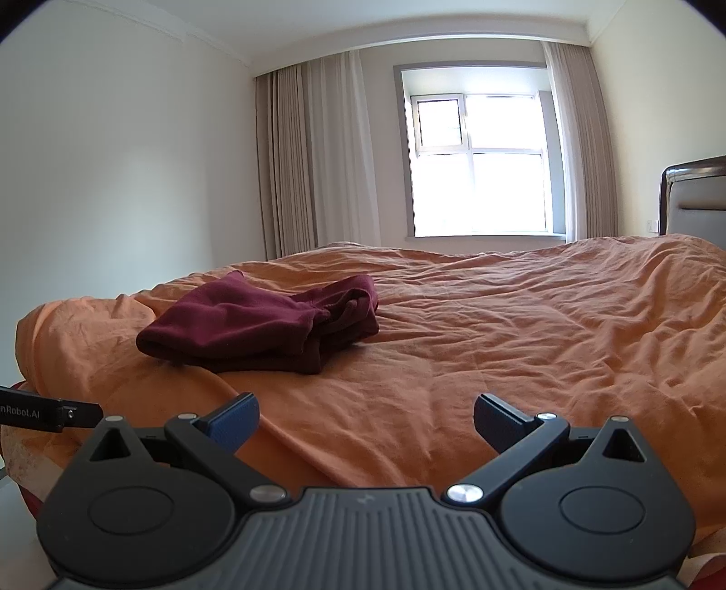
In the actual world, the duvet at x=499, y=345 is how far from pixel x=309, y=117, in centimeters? They're about 308.0 centimeters apart.
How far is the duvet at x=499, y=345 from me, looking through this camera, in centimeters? The depth is 34.9 centimeters.
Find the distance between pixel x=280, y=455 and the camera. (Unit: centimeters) Close to 18.7 centimeters.
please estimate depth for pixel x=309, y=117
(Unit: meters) 2.715 meters from the camera.
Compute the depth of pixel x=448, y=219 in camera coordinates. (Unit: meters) Around 3.049 meters.
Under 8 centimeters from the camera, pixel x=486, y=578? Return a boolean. True
